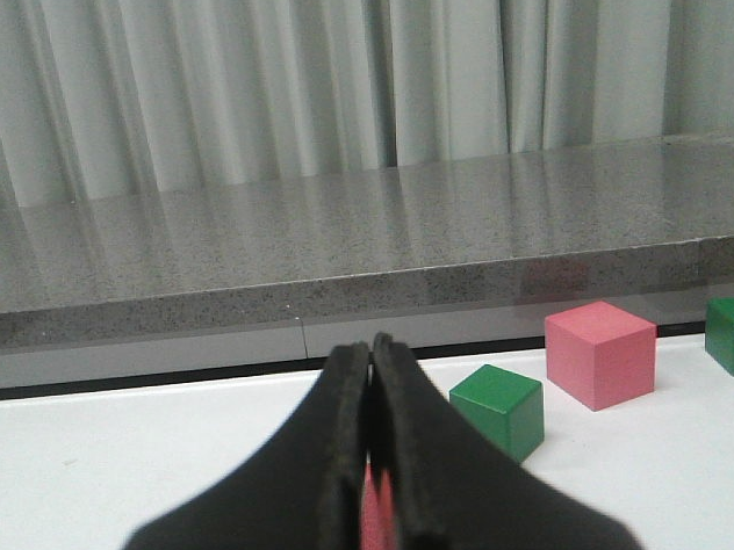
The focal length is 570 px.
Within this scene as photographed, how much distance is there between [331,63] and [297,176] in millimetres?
234

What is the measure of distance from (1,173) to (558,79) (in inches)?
43.68

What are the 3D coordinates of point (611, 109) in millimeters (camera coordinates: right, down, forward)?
(483, -328, 1119)

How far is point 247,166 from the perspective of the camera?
114.1cm

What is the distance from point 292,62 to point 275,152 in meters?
0.184

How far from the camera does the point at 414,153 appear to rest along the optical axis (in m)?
1.132

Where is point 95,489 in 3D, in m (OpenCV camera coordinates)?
(-0.210, 0.166, 0.455)

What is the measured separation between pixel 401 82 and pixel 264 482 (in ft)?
3.559

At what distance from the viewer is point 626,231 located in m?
0.561

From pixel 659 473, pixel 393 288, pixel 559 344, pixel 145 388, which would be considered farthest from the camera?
pixel 145 388

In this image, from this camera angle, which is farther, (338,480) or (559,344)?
(559,344)

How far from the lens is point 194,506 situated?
0.065 metres

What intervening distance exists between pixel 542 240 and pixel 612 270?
0.071 m

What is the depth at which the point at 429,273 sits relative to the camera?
54.0cm

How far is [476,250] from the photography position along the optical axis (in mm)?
567

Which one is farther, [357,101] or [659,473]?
[357,101]

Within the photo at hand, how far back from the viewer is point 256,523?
6.1 centimetres

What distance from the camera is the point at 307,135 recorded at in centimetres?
111.6

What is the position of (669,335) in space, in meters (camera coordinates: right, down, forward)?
(0.295, 0.059, 0.562)

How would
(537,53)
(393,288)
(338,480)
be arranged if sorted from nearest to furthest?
1. (338,480)
2. (393,288)
3. (537,53)

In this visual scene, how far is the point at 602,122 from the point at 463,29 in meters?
0.339

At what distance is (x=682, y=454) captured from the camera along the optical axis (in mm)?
407

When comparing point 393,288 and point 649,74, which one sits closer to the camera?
point 393,288
